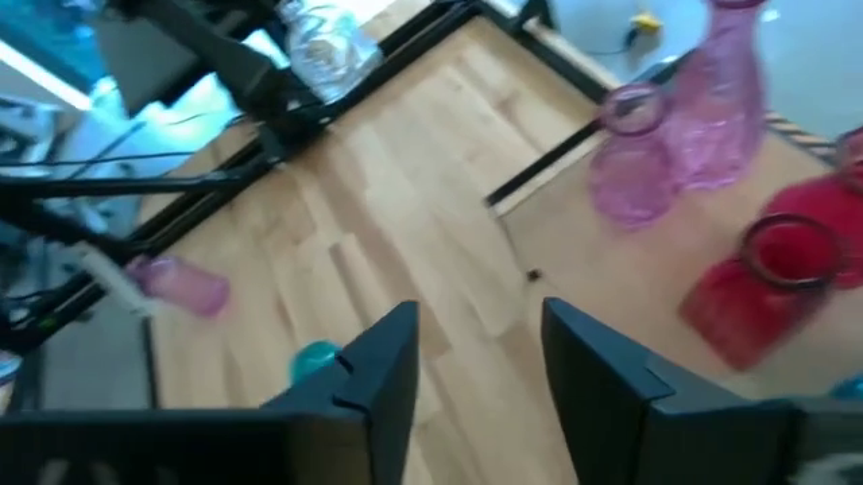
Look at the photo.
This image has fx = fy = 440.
> If both were identical tools, which would look larger to this wrist camera, the round ribbed pink vase near (634, 187) or the red vase near (804, 262)?
The red vase.
> When passing the red vase near (804, 262) over to the round ribbed pink vase near (634, 187), does the object travel leftward in the photo?
Yes.
> Sharing only one half of the picture, right or left, which half would mostly leave out the red vase near (804, 262)?
Left.
